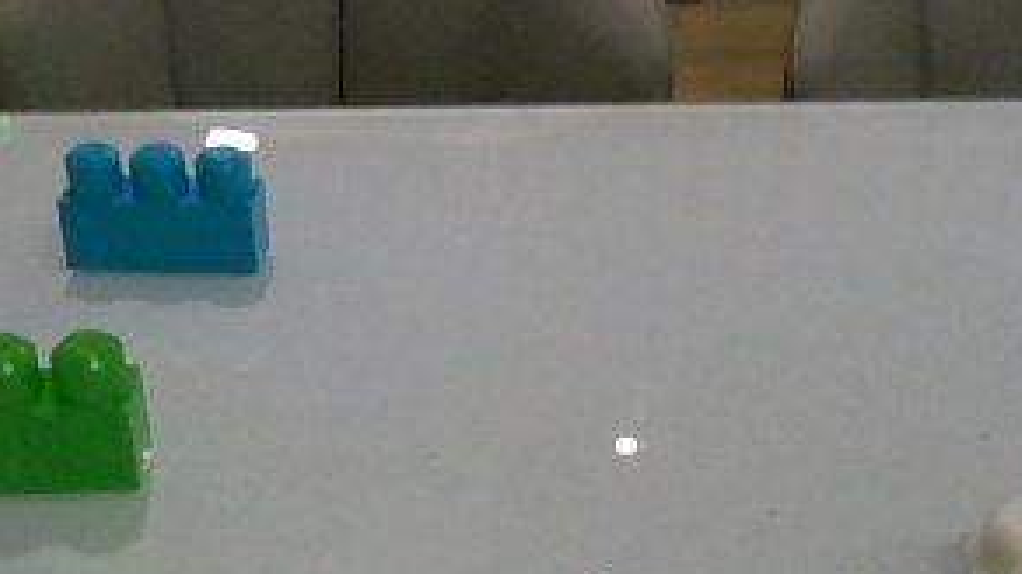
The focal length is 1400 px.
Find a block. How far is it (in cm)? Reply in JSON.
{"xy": [145, 215], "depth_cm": 66.4}
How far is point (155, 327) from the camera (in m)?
0.642
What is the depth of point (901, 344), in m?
0.625
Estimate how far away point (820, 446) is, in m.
0.558
